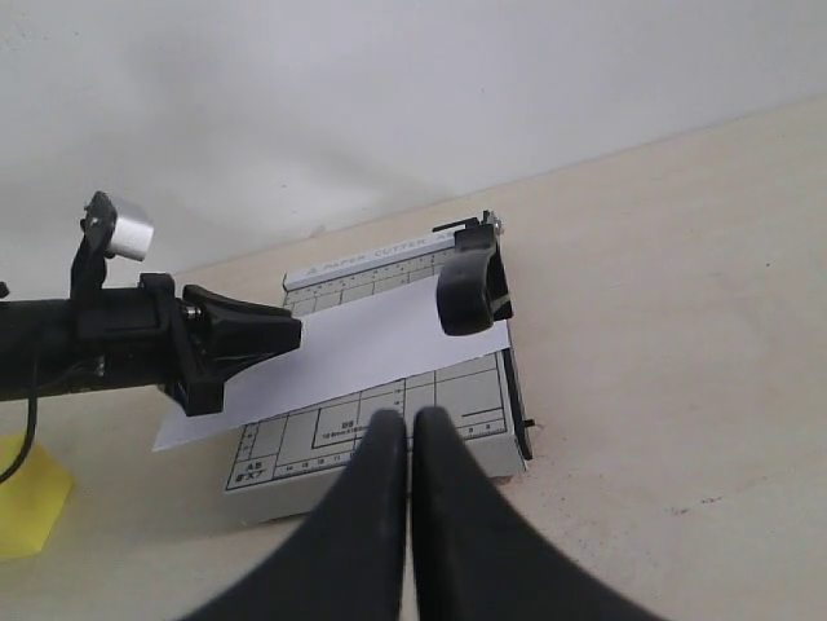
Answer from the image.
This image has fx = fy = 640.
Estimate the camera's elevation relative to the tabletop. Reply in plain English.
It's 30.2 cm up.
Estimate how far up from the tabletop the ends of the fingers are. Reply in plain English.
The tips are 21.3 cm up.
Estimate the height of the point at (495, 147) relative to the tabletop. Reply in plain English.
Its height is 4.1 cm.
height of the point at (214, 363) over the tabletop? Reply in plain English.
It's 10.2 cm up.
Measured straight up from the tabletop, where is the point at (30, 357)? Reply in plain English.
It's 15.5 cm up.
